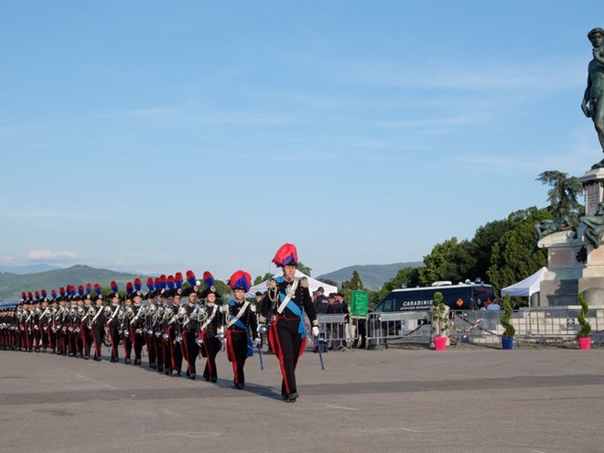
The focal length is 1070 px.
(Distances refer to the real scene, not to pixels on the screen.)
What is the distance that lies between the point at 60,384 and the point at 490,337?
53.9 feet

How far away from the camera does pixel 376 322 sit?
29880mm

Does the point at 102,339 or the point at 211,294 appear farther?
the point at 102,339

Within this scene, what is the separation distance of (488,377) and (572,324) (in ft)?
39.1

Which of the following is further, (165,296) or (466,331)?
(466,331)

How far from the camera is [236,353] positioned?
55.2ft

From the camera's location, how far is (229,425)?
37.2ft

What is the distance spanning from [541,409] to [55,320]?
2208cm

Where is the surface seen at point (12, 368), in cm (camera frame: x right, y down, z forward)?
(-627, 307, 2322)

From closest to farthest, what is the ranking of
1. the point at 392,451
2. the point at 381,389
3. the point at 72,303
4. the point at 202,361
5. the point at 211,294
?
the point at 392,451, the point at 381,389, the point at 211,294, the point at 202,361, the point at 72,303

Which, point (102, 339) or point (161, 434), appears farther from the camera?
point (102, 339)

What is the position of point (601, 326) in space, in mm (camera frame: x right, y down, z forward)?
(8163, 2717, 29271)

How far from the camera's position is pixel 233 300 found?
17.6m

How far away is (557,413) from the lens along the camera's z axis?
12039 mm

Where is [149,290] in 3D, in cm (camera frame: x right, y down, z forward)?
(-331, 139, 2329)

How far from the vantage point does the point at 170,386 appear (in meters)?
17.2

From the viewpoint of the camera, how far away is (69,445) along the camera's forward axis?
32.5 feet

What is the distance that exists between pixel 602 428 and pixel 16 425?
6.11 m

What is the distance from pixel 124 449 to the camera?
9504 millimetres

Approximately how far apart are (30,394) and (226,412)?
4089 mm

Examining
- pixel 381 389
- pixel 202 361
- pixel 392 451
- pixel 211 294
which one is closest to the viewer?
pixel 392 451

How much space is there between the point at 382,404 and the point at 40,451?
4958 millimetres

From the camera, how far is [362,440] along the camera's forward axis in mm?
9869
